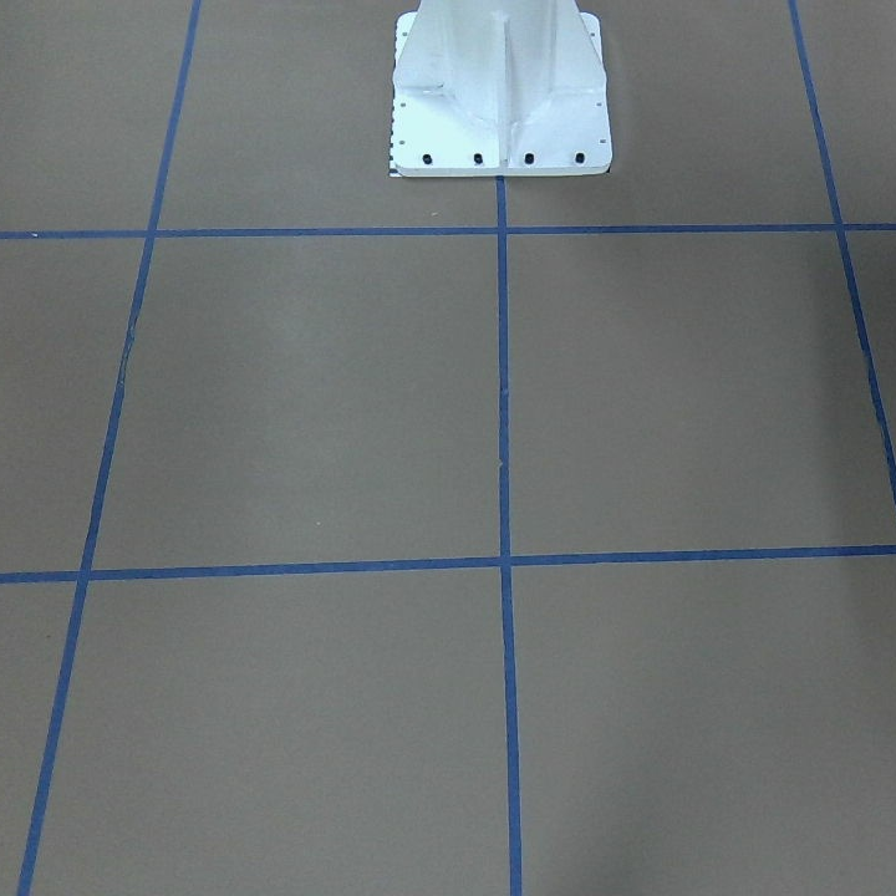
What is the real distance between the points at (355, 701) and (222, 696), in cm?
11.9
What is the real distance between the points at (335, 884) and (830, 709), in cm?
45.9
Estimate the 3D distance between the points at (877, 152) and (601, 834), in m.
0.859
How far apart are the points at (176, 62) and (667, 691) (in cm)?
95.9
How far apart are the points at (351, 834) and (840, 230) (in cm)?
82.8
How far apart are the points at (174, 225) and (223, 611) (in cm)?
45.8
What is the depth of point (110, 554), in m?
0.817
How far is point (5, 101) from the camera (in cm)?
103.7
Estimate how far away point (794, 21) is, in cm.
116.5
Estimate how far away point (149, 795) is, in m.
0.732
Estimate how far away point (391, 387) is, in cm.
90.8
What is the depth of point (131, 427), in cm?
87.6
